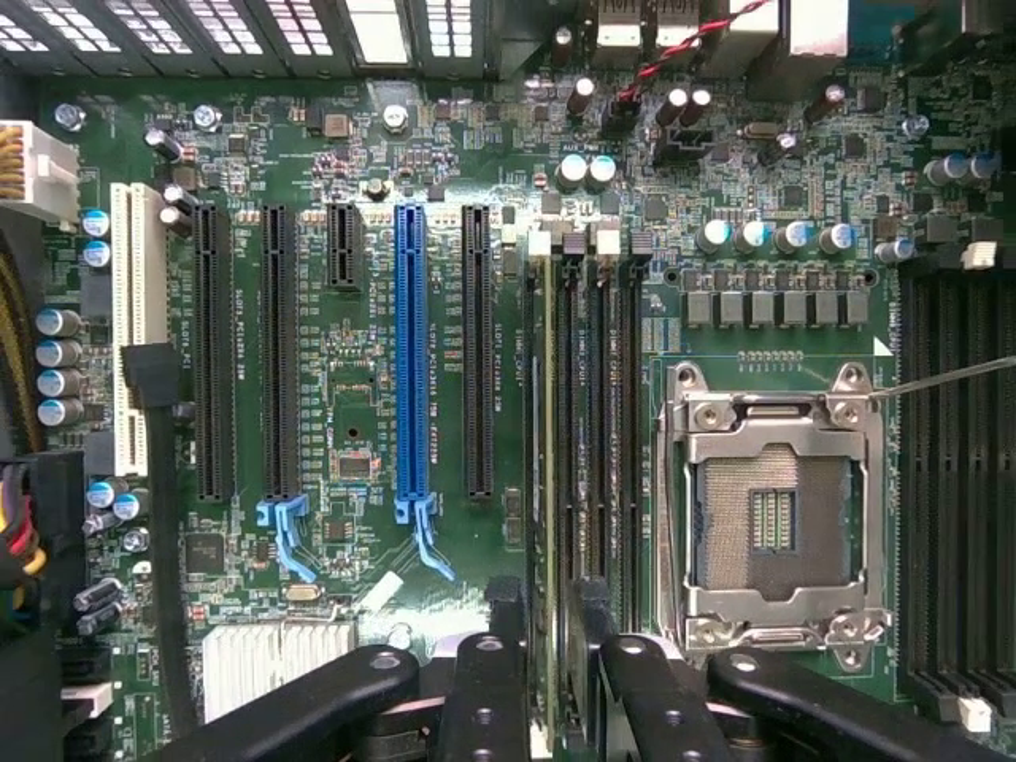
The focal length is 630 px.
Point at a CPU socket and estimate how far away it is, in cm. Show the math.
Location: (770, 477)
Edge pixels: (656, 516), (883, 516)
Size in pixels = 883 − 656 = 227 px
Actual size ≈ 7.7 cm
Depth = focal length × actual size ÷ size in pixels = 630 × 7.7 ÷ 227 = 21.4 cm
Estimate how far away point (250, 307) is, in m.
0.197
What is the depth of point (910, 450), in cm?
20.4
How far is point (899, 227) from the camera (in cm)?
20.5
